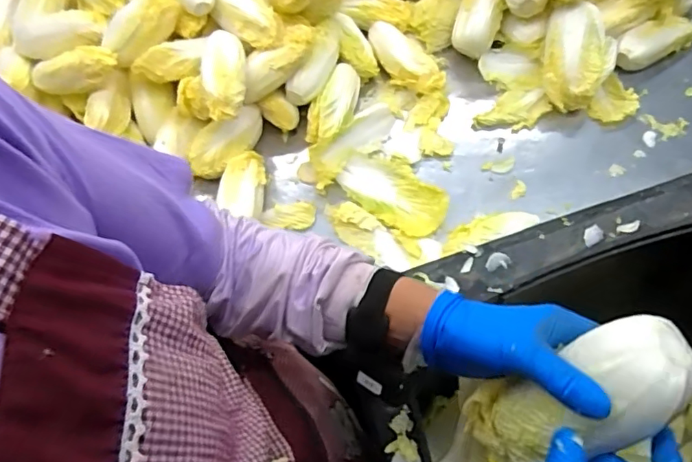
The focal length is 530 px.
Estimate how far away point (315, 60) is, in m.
0.756
